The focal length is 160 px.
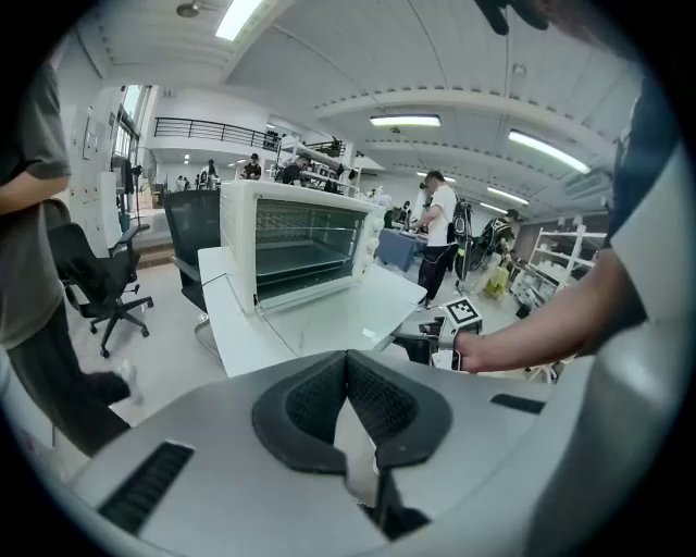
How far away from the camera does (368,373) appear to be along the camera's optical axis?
8.3cm

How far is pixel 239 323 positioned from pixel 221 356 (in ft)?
0.28

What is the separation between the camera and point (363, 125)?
2.83m

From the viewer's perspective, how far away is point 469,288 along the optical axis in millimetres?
2804

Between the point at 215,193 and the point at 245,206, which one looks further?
the point at 215,193

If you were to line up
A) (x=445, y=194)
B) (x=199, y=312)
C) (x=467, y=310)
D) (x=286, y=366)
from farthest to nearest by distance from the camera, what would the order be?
1. (x=445, y=194)
2. (x=199, y=312)
3. (x=467, y=310)
4. (x=286, y=366)

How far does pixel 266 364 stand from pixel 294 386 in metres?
0.23

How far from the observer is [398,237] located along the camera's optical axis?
1.83 m

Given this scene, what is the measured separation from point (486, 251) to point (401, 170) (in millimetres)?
3268

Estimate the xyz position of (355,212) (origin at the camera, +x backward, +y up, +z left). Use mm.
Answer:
(-479, 187, -27)

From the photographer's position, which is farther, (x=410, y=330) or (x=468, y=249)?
(x=468, y=249)

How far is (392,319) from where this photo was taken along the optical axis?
424mm

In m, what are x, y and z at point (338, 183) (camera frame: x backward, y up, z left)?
(-3.387, 2.037, 0.164)

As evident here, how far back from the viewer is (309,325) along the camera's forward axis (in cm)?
34.5

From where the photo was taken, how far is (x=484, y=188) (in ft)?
12.00

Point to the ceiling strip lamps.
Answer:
(405,121)

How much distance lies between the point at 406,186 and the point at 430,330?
494.5cm

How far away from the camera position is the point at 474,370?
0.23 metres
